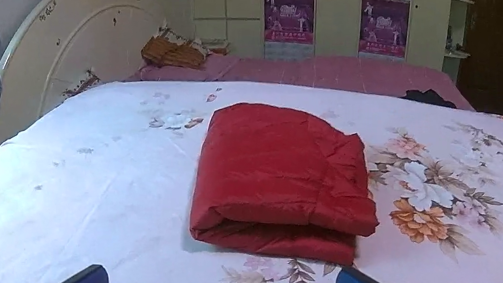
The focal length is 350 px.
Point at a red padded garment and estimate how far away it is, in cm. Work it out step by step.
Pixel: (279, 177)
Endpoints: (197, 168), (372, 198)
Apparent size = sqrt((372 - 197)^2 + (198 - 168)^2) = 178 px
Actual size ≈ 24.5 cm
Depth = focal length * actual size / apparent size = 350 * 24.5 / 178 = 48.2 cm
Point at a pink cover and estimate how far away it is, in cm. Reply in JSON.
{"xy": [327, 71], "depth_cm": 181.2}
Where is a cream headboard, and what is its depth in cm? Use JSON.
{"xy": [81, 21], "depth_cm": 128.9}
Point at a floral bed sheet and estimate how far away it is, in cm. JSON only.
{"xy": [43, 195], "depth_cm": 53.3}
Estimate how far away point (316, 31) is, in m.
2.380
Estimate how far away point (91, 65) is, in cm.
140.7
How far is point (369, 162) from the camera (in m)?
0.595
